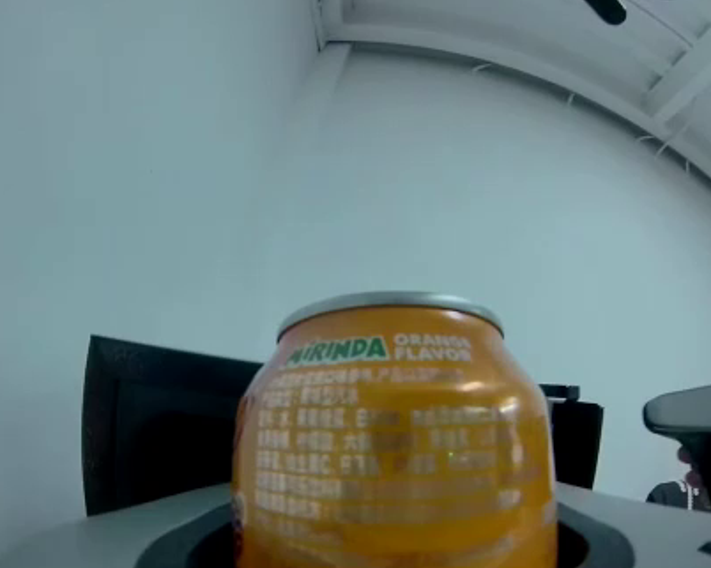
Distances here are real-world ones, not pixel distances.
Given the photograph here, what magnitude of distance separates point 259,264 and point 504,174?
1.05 m

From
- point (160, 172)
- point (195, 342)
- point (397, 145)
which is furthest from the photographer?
point (397, 145)

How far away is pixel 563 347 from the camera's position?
80.8cm

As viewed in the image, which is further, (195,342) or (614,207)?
(614,207)

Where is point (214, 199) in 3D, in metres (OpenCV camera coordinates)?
(-0.403, -0.253, 0.744)

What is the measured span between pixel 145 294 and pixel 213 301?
0.831 feet

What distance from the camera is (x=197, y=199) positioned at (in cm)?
66.8

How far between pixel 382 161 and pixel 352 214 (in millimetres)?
280

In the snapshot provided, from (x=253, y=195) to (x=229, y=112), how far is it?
11.58 inches

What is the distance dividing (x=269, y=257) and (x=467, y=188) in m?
0.80

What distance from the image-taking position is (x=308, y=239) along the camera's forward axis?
975mm

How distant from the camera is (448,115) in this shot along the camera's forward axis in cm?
114.8

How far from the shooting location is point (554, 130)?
1.12m

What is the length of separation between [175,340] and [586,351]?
1368mm

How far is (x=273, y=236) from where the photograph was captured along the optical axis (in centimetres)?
97.8

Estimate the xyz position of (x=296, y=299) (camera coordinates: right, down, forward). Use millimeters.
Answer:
(-201, 51, 907)

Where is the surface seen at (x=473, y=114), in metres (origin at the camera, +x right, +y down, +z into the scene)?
(0.532, -0.840, 1.149)

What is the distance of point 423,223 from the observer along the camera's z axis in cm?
98.2

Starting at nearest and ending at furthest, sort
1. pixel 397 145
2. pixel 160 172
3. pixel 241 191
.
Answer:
pixel 160 172 < pixel 241 191 < pixel 397 145

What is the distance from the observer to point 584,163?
1049mm

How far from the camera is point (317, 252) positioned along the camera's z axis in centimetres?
96.0

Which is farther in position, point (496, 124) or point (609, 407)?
point (496, 124)

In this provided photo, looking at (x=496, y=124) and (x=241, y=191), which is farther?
(x=496, y=124)
